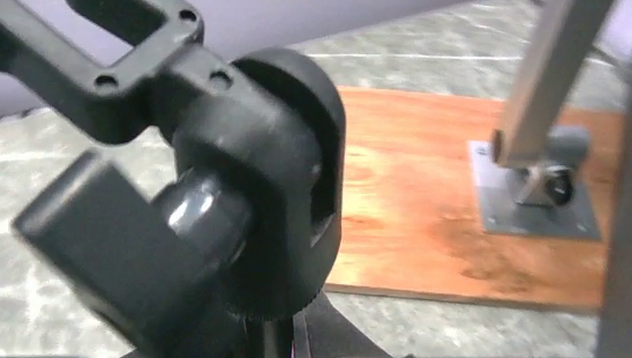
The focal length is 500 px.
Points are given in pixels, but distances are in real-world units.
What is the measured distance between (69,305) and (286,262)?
34.2cm

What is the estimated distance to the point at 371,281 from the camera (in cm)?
37.9

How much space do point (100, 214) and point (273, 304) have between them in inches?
1.41

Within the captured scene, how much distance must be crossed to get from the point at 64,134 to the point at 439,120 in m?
0.36

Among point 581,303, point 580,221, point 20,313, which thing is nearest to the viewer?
point 20,313

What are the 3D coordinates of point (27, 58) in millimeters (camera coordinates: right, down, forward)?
(-50, -21, 86)

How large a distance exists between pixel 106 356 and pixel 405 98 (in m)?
0.36

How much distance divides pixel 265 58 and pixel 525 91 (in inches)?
12.29

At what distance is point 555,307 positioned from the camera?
384mm

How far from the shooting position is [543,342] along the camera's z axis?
371mm

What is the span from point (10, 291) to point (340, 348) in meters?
0.37

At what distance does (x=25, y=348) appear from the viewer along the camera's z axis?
336 mm

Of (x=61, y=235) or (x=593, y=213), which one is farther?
(x=593, y=213)

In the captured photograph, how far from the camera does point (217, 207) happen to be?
68 mm

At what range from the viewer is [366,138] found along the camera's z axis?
0.47 metres

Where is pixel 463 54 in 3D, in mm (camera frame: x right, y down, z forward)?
(166, -140, 585)

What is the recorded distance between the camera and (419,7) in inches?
26.43

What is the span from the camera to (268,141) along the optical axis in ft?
0.23

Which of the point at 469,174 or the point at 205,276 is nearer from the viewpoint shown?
the point at 205,276

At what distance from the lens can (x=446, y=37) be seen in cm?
60.2

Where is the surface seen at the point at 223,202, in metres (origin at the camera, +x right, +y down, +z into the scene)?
(-0.013, 0.003, 0.069)

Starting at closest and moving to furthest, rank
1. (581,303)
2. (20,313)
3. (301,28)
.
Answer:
(20,313)
(581,303)
(301,28)

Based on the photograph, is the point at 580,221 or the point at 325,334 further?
the point at 580,221
